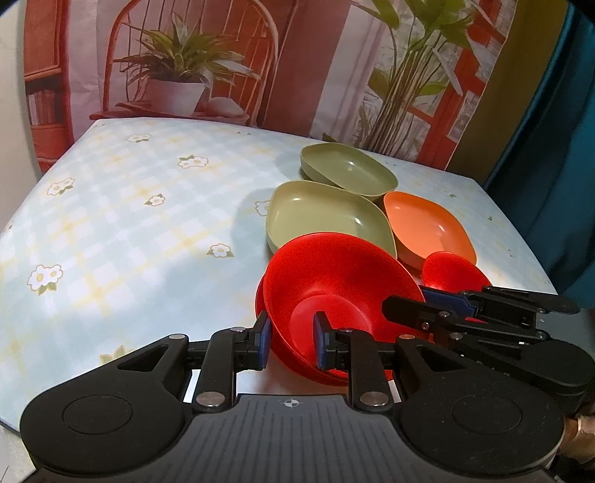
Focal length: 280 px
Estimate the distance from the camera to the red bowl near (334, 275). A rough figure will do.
Somewhere near 21 cm.
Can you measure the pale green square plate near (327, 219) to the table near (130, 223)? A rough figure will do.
Just about 22 cm.
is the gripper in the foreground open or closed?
it's open
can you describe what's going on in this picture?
a black gripper is in front of some red, green and orange dishes on a table with a checked floral cloth, with another black gripper reaching in from the right and a backdrop of plants and a chair behind.
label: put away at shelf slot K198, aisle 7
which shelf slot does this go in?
it goes in shelf slot K198.
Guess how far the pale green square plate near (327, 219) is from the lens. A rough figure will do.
Estimated at 33 cm.
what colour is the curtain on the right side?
the curtain is a dark teal blue.
